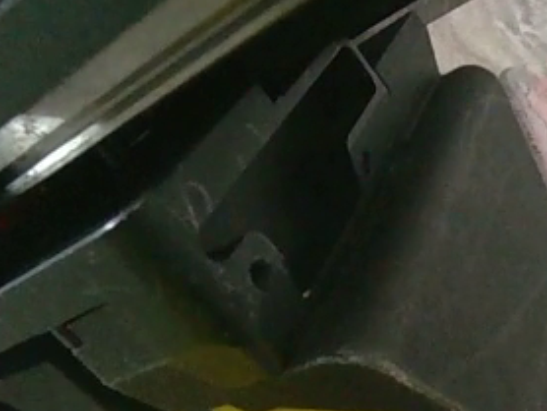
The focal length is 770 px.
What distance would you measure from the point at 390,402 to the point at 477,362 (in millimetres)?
11

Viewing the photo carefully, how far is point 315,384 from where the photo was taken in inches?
2.93

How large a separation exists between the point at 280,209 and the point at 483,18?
1.373ft

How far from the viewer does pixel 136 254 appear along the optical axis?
67mm

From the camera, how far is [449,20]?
44.1cm

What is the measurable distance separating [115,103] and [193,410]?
0.117 ft

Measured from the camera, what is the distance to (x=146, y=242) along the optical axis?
0.221 ft

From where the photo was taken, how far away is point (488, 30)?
45.0 centimetres

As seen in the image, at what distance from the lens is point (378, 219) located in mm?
86

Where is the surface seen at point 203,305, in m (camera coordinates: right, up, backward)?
(-0.006, -0.009, -0.070)

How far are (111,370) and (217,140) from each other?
27 mm

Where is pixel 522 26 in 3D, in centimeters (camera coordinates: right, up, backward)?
(15.6, 11.3, -47.0)

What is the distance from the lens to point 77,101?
0.213 ft

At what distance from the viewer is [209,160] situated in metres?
0.07

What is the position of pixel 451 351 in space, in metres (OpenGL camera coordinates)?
(0.018, -0.015, -0.075)

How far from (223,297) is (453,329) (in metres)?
0.02

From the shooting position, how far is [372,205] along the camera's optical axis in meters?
0.09
